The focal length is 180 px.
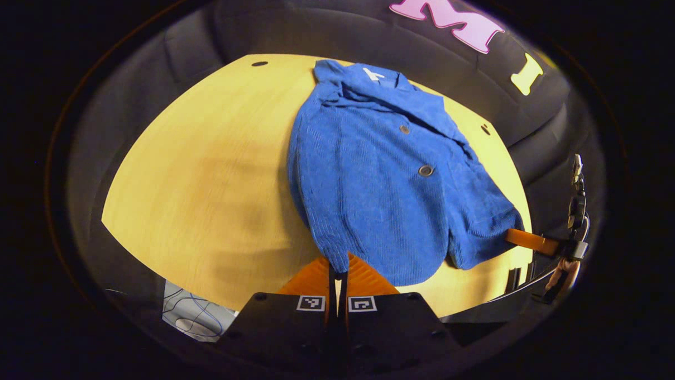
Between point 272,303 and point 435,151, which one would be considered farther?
point 435,151

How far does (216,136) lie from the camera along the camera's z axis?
0.239m

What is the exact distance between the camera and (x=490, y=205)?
255mm

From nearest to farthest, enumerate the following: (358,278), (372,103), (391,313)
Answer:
(391,313), (358,278), (372,103)

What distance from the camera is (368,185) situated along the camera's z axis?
0.767ft

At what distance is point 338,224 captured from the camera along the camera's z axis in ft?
0.638

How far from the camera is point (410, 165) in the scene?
25.9 centimetres

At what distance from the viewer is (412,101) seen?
345 mm

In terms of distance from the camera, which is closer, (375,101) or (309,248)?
(309,248)

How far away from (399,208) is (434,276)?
12.7 centimetres

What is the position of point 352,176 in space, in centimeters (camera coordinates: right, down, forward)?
(2.0, -2.0, 23.2)

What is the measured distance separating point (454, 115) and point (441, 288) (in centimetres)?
51.0

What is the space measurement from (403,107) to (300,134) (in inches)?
8.89

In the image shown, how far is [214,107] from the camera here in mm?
269

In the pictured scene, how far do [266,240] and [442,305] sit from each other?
273 millimetres

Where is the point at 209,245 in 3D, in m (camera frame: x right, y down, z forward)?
(-0.160, 0.077, 0.171)

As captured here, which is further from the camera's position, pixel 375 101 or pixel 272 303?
pixel 375 101

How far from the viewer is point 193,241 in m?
0.166

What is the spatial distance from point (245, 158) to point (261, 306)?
0.226m

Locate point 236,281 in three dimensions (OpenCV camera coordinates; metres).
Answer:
(-0.119, 0.121, 0.159)

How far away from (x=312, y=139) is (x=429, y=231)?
21.9 centimetres

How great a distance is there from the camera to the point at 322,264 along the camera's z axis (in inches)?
4.66

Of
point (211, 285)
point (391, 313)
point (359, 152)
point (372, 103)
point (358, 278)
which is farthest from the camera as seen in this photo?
point (372, 103)
